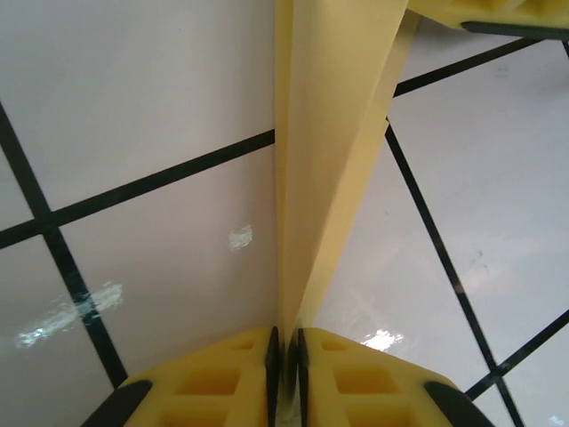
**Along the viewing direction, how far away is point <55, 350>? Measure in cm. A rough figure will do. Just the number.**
8

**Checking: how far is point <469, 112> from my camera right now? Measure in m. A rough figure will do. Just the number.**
0.13

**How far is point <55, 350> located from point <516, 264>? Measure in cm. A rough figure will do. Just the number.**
14

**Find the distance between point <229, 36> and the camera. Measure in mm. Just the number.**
103

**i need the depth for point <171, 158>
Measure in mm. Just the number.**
94

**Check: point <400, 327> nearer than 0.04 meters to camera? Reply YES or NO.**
NO

